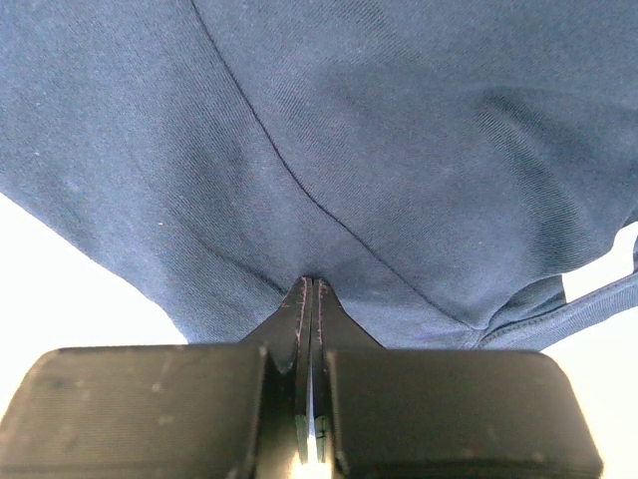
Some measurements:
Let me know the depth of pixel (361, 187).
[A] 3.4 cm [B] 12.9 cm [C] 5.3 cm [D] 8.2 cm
[B] 12.9 cm
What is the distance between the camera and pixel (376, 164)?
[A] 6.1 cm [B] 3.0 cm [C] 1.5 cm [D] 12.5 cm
[D] 12.5 cm
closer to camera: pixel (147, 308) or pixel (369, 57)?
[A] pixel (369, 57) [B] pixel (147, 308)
[A] pixel (369, 57)
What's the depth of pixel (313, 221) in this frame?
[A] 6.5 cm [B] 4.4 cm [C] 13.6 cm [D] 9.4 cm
[C] 13.6 cm
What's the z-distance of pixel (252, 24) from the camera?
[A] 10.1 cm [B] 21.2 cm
[A] 10.1 cm
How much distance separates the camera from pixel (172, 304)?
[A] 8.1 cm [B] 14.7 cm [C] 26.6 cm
[B] 14.7 cm
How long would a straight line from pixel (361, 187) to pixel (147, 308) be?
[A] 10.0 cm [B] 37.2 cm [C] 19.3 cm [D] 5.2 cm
[A] 10.0 cm
